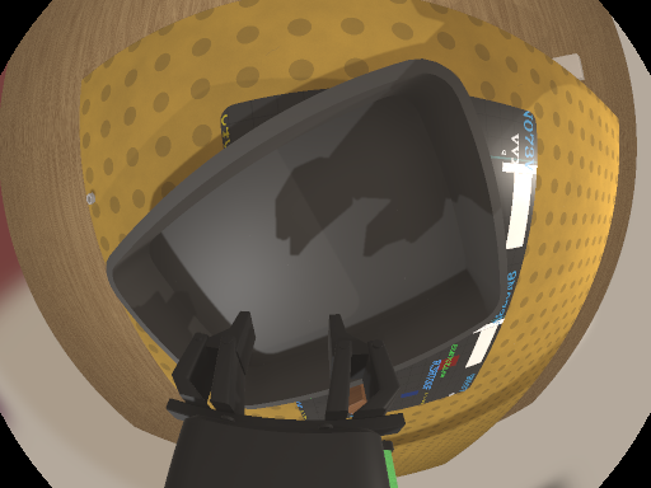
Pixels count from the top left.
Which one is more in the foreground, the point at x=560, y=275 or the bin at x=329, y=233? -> bin at x=329, y=233
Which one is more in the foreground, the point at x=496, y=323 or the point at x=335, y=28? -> point at x=335, y=28
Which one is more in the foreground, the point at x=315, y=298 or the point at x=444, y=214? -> point at x=444, y=214
